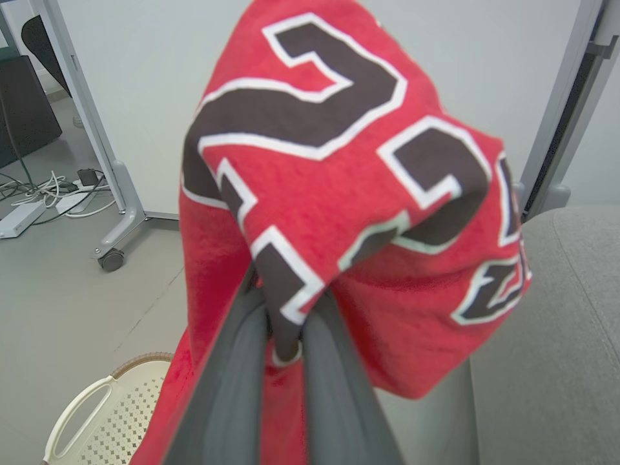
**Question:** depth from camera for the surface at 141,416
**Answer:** ~469 millimetres.

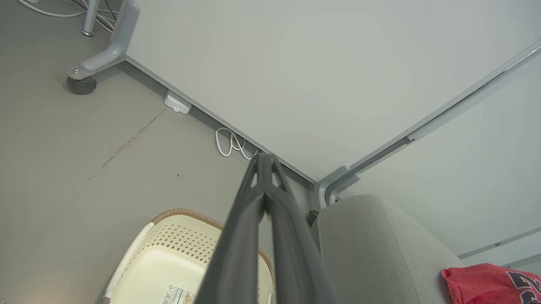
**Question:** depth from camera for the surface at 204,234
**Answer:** ~436 millimetres.

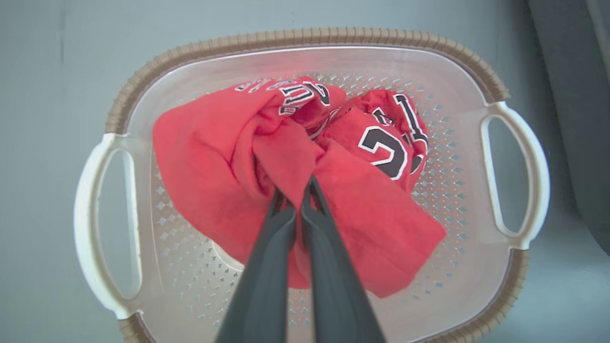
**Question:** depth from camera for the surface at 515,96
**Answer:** ~352 millimetres.

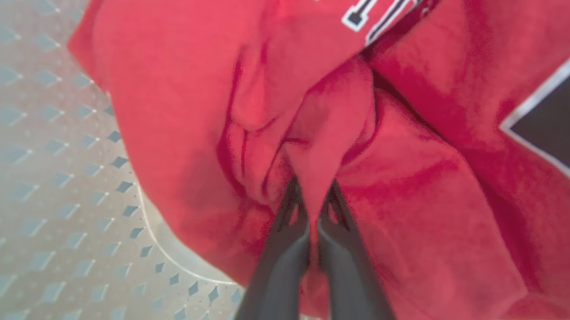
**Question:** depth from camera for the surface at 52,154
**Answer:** ~121 millimetres.

